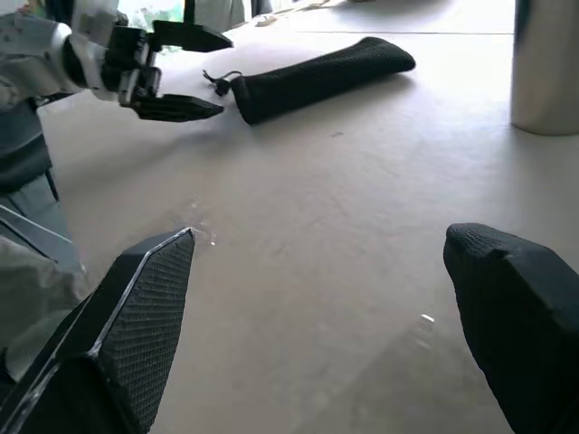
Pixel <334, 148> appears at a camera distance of 10 inches.
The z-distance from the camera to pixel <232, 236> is 8 inches.
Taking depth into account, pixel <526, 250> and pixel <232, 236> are 6 inches apart.
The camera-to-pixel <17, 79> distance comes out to 12 inches.
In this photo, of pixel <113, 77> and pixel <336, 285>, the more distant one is pixel <113, 77>.
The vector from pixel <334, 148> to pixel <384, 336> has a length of 6 inches.
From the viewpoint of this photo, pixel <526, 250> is 3 inches away.
